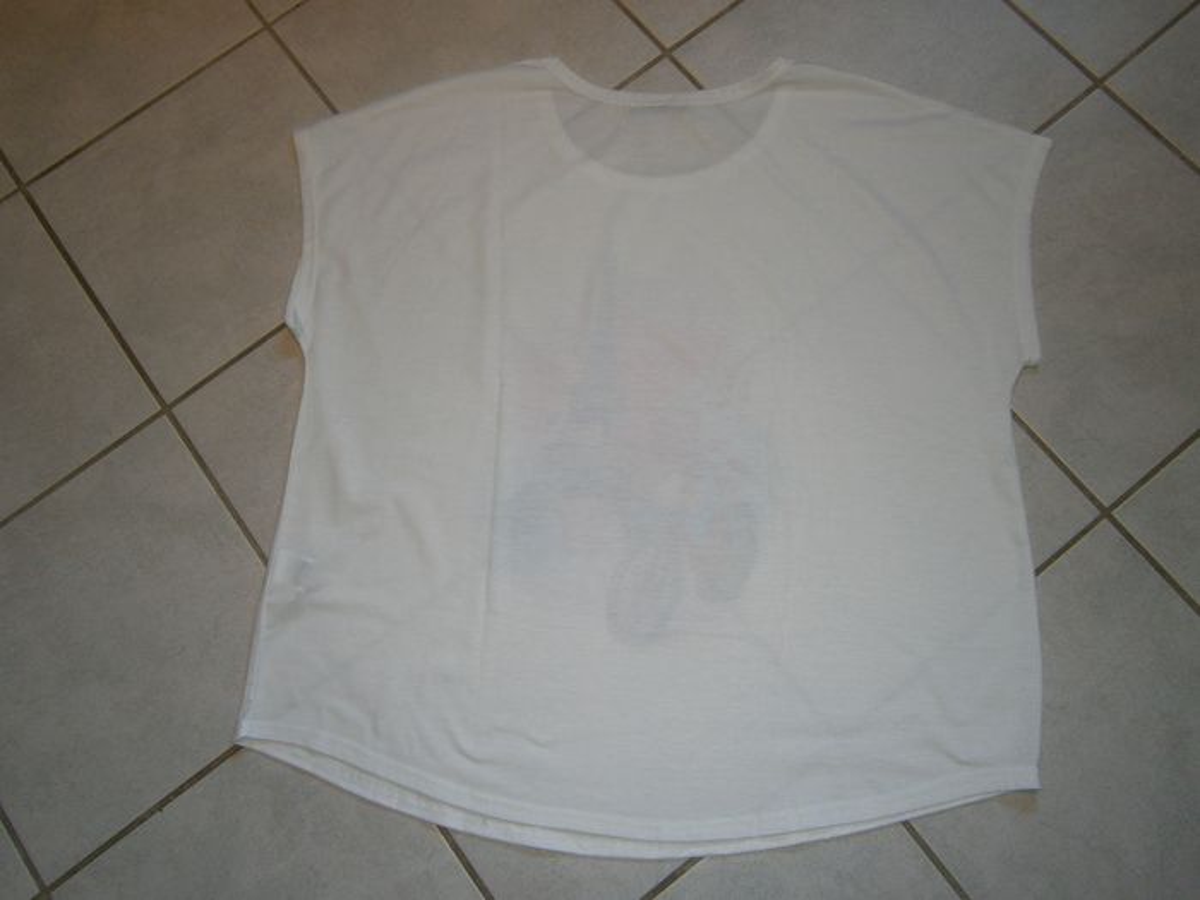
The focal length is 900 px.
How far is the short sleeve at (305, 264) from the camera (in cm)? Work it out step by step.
Edges: (311, 124), (302, 351)
Physical size ≈ 22.6 cm
Size in the image = √((311 − 302)² + (351 − 124)²) = 227 px
Depth = focal length × physical size / size in the image = 900 × 22.6 / 227 = 89.6 cm
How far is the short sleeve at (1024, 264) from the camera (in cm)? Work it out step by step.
Edges: (1036, 134), (1024, 368)
Physical size ≈ 21.8 cm
Size in the image = √((1036 − 1024)² + (368 − 134)²) = 234 px
Depth = focal length × physical size / size in the image = 900 × 21.8 / 234 = 83.8 cm
